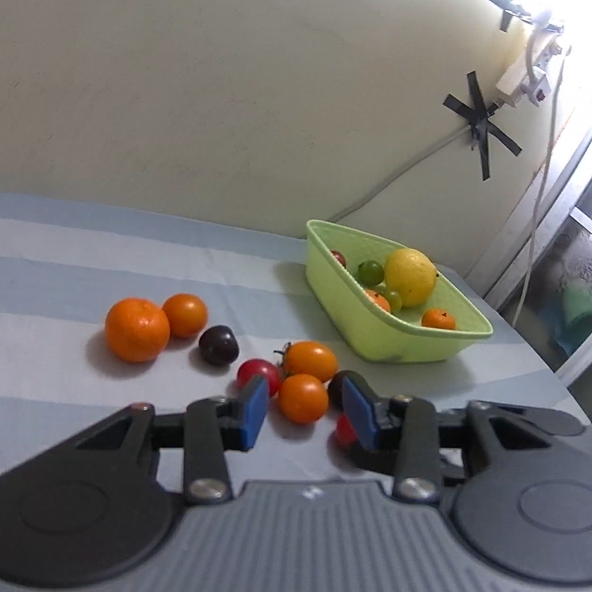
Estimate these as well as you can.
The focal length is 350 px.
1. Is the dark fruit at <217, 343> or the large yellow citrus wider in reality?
The large yellow citrus.
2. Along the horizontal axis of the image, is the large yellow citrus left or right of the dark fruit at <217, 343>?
Right.
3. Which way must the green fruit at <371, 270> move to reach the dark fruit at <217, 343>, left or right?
Left.
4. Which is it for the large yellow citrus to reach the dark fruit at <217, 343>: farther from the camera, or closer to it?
Closer.
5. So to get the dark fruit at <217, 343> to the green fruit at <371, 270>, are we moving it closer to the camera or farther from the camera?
Farther.
